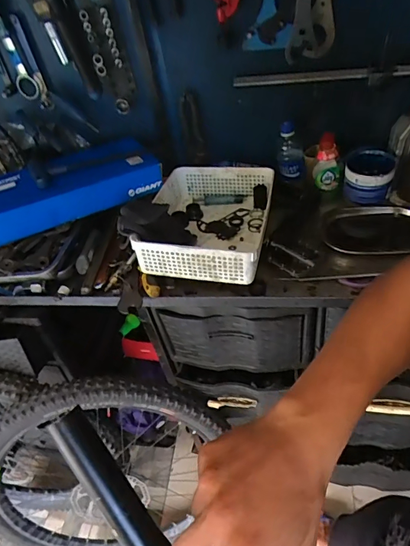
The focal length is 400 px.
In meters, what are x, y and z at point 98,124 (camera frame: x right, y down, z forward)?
(-0.249, -0.349, 0.930)

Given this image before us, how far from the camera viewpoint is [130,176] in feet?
2.851

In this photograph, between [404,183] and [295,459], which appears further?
[404,183]

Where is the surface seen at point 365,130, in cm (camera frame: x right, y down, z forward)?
(37.7, -33.5, 93.0)

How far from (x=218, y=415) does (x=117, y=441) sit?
0.278m

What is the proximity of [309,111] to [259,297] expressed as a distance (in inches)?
17.57

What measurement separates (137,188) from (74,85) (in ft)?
0.916

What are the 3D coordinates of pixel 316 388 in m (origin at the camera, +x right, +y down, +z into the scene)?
(0.089, 0.093, 0.317)

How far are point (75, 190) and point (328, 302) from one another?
0.556 m

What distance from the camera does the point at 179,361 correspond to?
3.196ft

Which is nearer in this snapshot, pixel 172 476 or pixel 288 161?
pixel 288 161

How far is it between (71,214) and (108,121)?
0.864 feet

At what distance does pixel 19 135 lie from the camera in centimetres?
96.7

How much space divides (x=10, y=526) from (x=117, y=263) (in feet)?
2.562

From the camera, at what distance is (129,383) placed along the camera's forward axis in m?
0.898

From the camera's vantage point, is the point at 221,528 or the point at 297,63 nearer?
the point at 221,528

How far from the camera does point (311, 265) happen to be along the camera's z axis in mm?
764

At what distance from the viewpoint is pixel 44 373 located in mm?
1095

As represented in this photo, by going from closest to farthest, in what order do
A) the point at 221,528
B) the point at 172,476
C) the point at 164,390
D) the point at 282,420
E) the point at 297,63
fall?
the point at 221,528 → the point at 282,420 → the point at 297,63 → the point at 164,390 → the point at 172,476

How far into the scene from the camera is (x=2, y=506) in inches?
40.30

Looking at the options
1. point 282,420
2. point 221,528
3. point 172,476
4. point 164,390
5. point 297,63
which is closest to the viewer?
point 221,528

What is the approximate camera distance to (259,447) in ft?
0.974

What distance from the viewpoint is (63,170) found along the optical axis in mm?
831
